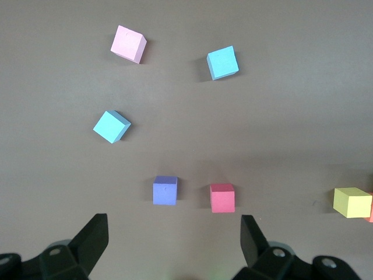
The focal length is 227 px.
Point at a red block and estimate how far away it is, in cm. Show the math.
Position in the image: (221, 198)
Edges: (222, 183), (222, 212)
Apparent size = 212 - 183 = 29 px
Actual size ≈ 7.7 cm
Depth = focal length × actual size / apparent size = 227 × 7.7 / 29 = 60.3 cm
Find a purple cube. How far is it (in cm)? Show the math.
Position in the image: (164, 190)
Edges: (164, 205), (165, 176)
Apparent size = √((165 - 164)² + (205 - 176)²) = 29 px
Actual size ≈ 7.7 cm
Depth = focal length × actual size / apparent size = 227 × 7.7 / 29 = 60.3 cm
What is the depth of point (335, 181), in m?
0.646
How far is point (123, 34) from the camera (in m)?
0.531
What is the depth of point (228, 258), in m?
0.692
